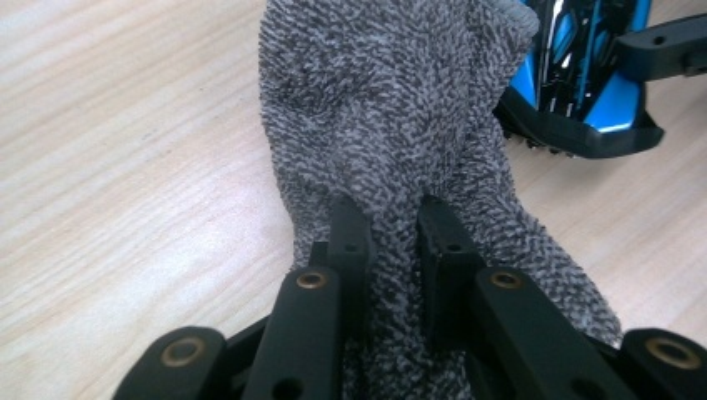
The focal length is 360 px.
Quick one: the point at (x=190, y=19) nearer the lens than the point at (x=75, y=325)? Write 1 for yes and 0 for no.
0

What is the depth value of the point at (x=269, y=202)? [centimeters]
14.8cm from the camera.

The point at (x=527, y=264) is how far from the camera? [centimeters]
Approximately 8.2cm.

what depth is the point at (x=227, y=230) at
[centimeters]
Roughly 14.4cm.

